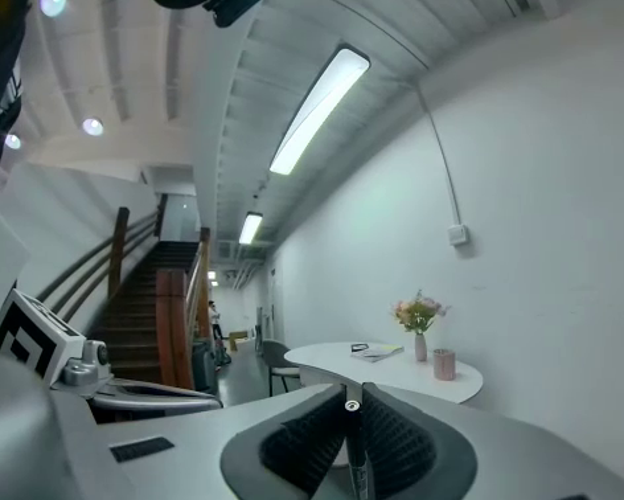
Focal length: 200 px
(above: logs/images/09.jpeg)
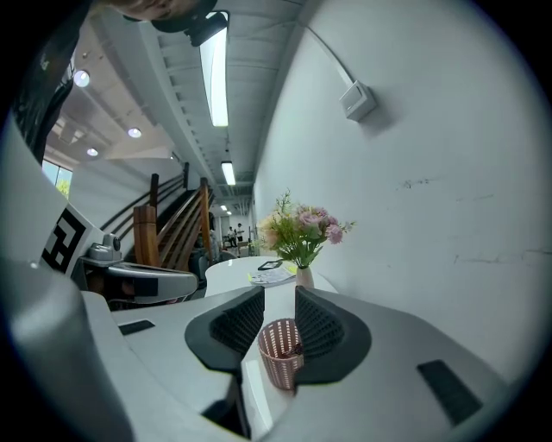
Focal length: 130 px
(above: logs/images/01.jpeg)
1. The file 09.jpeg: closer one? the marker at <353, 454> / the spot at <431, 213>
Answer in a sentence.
In the depth comparison of the marker at <353, 454> and the spot at <431, 213>, the closer one is the marker at <353, 454>.
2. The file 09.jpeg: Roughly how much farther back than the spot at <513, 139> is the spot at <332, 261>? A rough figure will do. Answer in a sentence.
The extra depth of the spot at <332, 261> over the spot at <513, 139> is 5 ft.
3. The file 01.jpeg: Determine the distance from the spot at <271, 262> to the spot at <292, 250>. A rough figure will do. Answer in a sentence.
Between the spot at <271, 262> and the spot at <292, 250>, the distance is 2 ft.
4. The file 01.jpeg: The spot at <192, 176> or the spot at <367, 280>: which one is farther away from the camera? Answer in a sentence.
For the spot at <192, 176> versus the spot at <367, 280>, the deeper object is the spot at <192, 176>.
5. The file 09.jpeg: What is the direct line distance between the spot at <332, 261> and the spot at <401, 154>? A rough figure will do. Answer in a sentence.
The distance separating the spot at <332, 261> and the spot at <401, 154> is roughly 4 ft.
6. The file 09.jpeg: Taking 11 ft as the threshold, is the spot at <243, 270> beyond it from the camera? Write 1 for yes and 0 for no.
1
